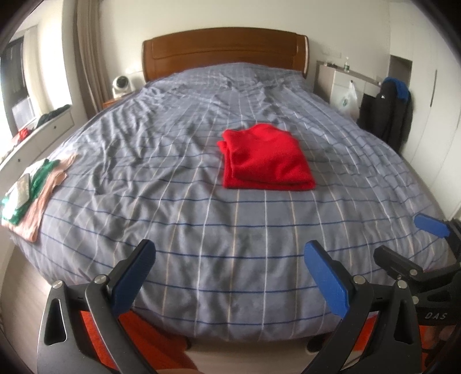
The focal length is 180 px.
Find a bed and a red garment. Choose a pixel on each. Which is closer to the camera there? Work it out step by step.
Bed: at (179, 201), depth ≈ 30.9 cm
Red garment: at (266, 157), depth ≈ 34.1 cm
Depths: 30.9 < 34.1
Closer: bed
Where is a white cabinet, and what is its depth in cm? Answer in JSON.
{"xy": [343, 83], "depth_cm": 122.0}
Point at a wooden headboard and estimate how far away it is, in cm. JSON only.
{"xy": [225, 52], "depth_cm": 136.7}
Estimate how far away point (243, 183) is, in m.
0.33
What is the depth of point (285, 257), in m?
0.24
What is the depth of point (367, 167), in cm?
40.6
